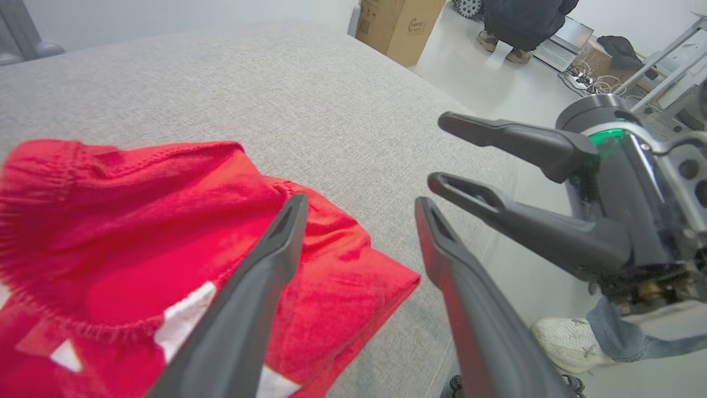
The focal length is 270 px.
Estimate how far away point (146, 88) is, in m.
0.238
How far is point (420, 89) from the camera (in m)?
0.415
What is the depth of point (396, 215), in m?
0.241
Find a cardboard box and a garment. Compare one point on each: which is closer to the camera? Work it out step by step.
Cardboard box: pixel (396, 21), depth: about 97.1 cm
Garment: pixel (523, 21), depth: about 155.5 cm
Depths: 97.1 < 155.5
Answer: cardboard box
